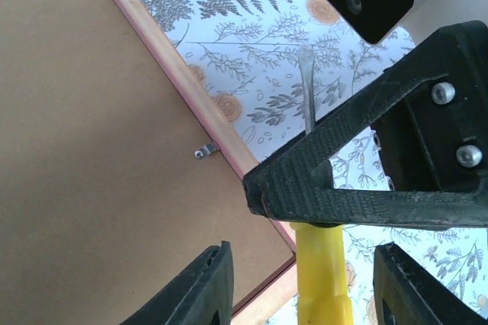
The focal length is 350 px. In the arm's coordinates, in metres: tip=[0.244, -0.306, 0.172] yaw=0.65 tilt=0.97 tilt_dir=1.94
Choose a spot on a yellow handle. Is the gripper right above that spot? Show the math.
Yellow handle: at (324, 304)
Going straight down, the gripper lands at: (213, 295)
Gap right in the image ≈ 0.013 m
Gap up in the image ≈ -0.010 m
Image right, in the arm's axes = (cos(yaw), sin(yaw)) = (cos(0.65), sin(0.65)) = (0.796, 0.605)
Image up, in the arm's axes = (-sin(yaw), cos(yaw)) = (-0.605, 0.796)
Move = gap right × image right + gap up × image up = 0.013 × (0.796, 0.605) + (-0.010) × (-0.605, 0.796) = (0.016, 0.000) m
New position = tip + move = (0.244, -0.306) + (0.016, 0.000) = (0.260, -0.306) m
Distance to move = √(0.016² + 0.000²) = 0.016 m
Lined up (within 0.02 m)? 0.016 < 0.02, so yes
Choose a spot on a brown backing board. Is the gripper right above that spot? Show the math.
Brown backing board: at (90, 206)
Going straight down, the gripper lands at: (213, 295)
Gap right in the image ≈ -0.081 m
Gap up in the image ≈ 0.048 m
Image right, in the arm's axes = (cos(yaw), sin(yaw)) = (cos(0.65), sin(0.65)) = (0.796, 0.605)
Image up, in the arm's axes = (-sin(yaw), cos(yaw)) = (-0.605, 0.796)
Move = gap right × image right + gap up × image up = -0.081 × (0.796, 0.605) + 0.048 × (-0.605, 0.796) = (-0.094, -0.011) m
New position = tip + move = (0.244, -0.306) + (-0.094, -0.011) = (0.150, -0.317) m
Distance to move = √((-0.094)² + (-0.011)²) = 0.095 m
Lined up (within 0.02 m)? 0.095 ≥ 0.02, so no
